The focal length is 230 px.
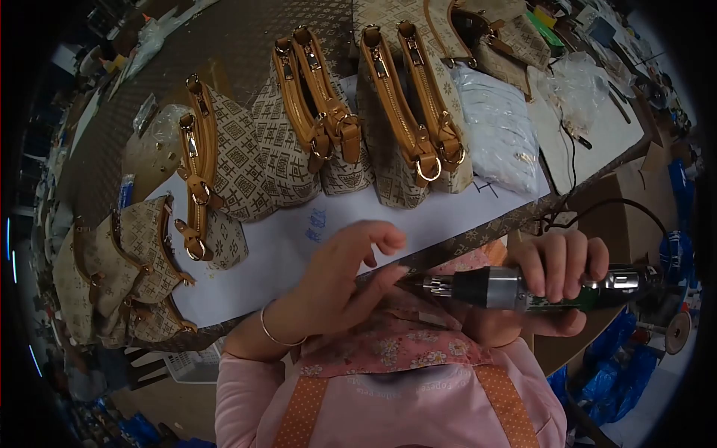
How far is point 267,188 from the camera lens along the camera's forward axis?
1.030 ft

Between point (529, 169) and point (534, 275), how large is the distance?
0.890ft

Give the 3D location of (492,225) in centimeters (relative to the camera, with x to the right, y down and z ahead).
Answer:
(21.7, -0.4, 33.5)

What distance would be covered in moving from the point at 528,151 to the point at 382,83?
27.3 centimetres

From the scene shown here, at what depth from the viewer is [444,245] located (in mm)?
339

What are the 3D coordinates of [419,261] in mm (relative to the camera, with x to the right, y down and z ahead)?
(90, 51, 343)

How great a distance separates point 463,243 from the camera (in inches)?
13.33

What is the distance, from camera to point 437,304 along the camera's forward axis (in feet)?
1.377

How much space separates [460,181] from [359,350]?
26.1cm

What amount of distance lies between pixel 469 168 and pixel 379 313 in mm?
275

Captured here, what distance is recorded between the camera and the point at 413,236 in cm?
34.1

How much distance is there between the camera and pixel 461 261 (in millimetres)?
474

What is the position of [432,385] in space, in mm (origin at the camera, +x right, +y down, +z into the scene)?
(74, 163, 187)

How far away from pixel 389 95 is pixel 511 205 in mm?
271

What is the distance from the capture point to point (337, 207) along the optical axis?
35.0 centimetres

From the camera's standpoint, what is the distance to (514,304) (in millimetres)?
137

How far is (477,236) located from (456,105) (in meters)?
0.207

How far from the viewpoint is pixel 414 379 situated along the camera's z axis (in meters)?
0.197
